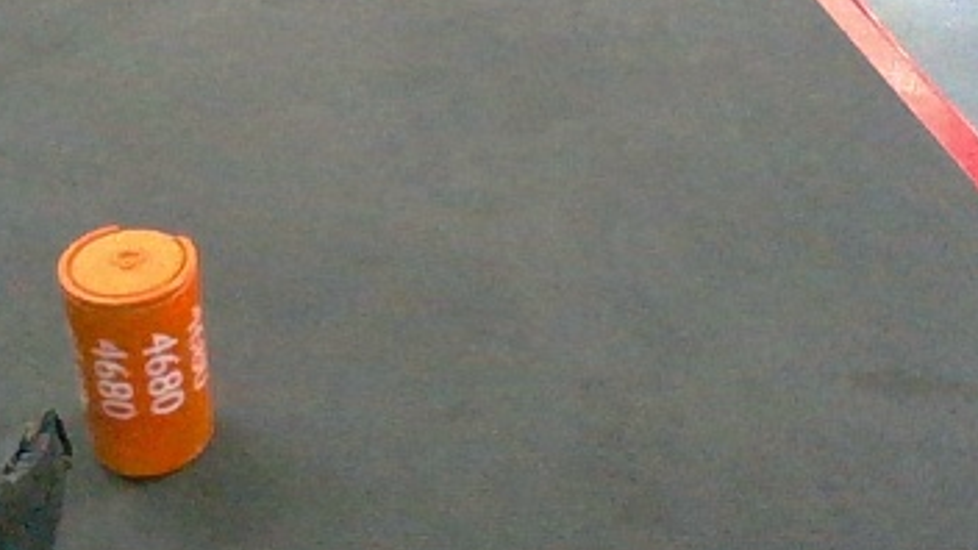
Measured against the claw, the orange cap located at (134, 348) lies left.
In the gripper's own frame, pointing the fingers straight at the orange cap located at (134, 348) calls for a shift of 9 cm to the left and 16 cm down.
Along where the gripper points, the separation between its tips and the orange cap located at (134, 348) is 22 cm.
